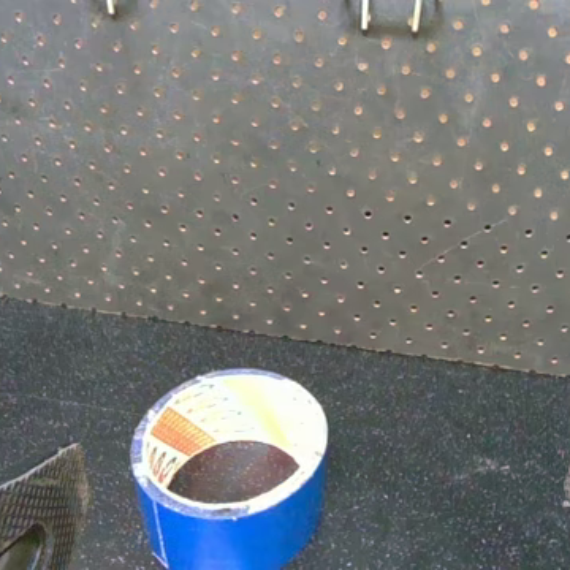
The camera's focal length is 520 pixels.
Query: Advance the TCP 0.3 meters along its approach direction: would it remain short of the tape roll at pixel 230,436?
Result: no
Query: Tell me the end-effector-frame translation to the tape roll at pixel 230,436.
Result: left by 0.058 meters, then down by 0.136 meters, then forward by 0.143 meters
